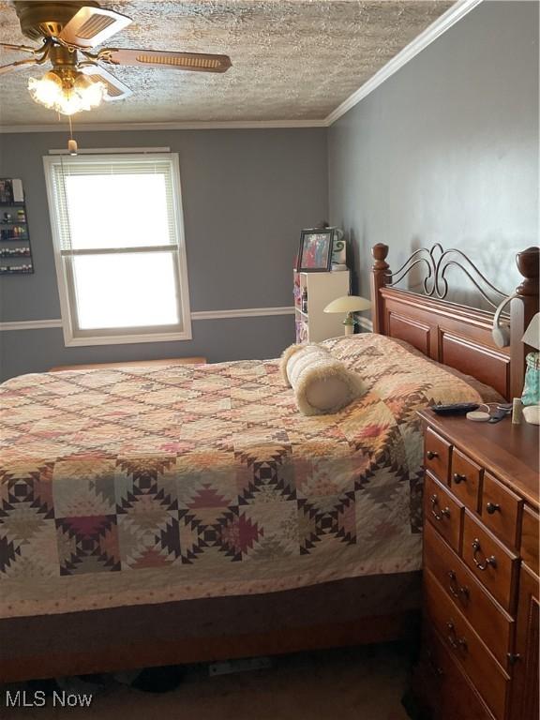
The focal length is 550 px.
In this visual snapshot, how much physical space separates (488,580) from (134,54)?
2.20 m

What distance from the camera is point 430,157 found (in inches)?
109

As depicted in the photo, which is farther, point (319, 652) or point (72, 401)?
point (72, 401)

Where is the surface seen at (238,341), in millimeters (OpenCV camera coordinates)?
(-288, -167, 5027)

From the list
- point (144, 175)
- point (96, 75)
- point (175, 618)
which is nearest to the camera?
point (175, 618)

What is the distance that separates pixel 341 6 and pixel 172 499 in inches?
83.5

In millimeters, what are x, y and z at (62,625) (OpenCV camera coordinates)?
(-648, 829, 1712)

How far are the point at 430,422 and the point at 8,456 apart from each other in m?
1.40

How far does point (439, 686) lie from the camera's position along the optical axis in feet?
5.24

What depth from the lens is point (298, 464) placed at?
5.96 feet

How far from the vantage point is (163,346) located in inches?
195

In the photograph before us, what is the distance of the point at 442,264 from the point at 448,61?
92 centimetres

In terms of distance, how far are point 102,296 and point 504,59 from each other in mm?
3722

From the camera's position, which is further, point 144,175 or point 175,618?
point 144,175

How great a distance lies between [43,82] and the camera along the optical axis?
205 centimetres

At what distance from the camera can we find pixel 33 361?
4.84m

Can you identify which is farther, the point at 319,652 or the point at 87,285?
the point at 87,285

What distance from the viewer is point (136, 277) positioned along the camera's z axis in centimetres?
489

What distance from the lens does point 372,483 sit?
181 centimetres

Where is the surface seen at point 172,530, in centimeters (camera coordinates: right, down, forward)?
(-31, 55, 176)

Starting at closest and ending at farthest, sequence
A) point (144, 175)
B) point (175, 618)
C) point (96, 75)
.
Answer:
point (175, 618)
point (96, 75)
point (144, 175)

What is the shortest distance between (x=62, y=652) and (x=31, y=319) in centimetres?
360

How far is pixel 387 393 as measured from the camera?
202cm
